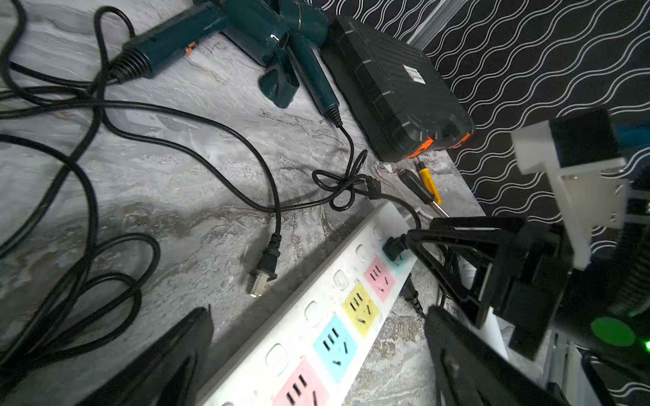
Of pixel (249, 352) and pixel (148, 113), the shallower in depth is pixel (249, 352).
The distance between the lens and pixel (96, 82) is 19.3 centimeters.
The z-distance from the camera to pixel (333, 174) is 30.5 centimeters.
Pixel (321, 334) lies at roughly 18.5 centimeters from the camera.
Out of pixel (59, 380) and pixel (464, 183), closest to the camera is pixel (59, 380).
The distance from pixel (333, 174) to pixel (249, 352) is 20.6 centimeters.
